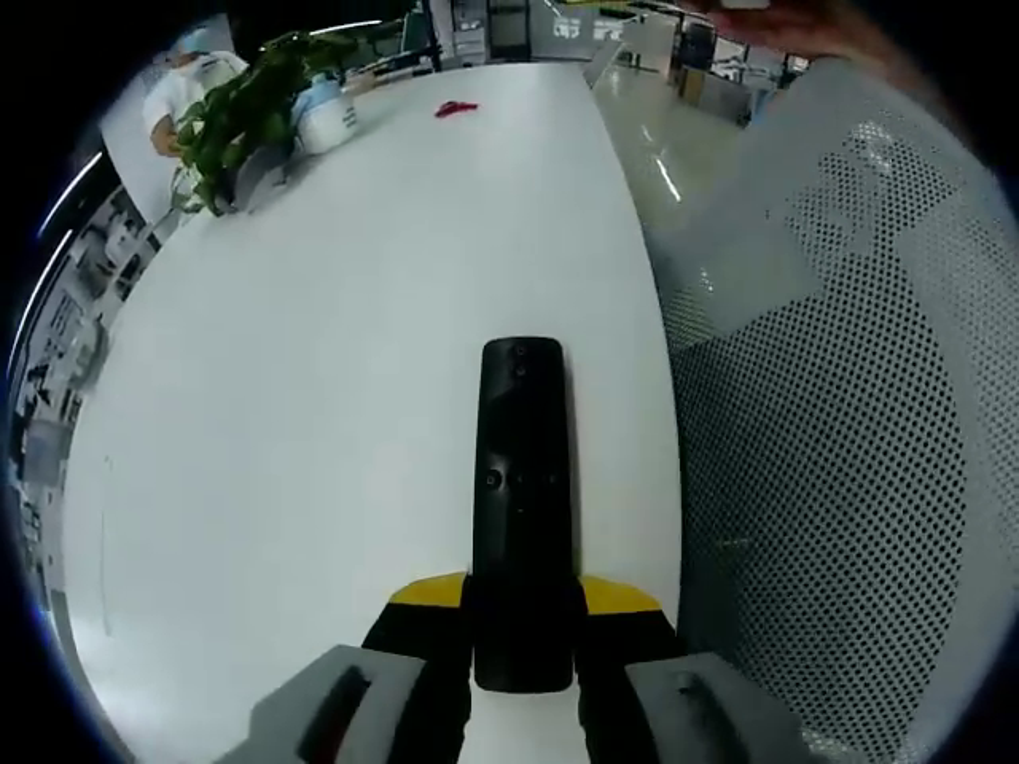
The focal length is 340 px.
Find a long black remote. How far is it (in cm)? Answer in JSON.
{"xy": [521, 584], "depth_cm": 10.1}
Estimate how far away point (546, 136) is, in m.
0.299
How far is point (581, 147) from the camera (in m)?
0.281
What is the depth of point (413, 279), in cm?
19.6
